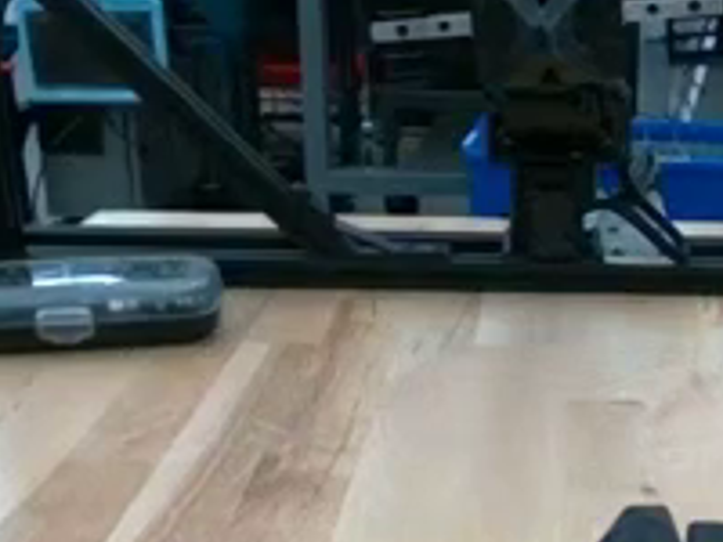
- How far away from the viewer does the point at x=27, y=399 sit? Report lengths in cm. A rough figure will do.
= 61
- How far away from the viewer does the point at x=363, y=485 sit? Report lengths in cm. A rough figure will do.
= 50
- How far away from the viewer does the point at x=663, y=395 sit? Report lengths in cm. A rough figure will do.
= 58
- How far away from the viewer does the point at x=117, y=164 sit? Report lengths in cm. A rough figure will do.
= 278
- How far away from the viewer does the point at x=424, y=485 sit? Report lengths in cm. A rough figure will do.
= 50
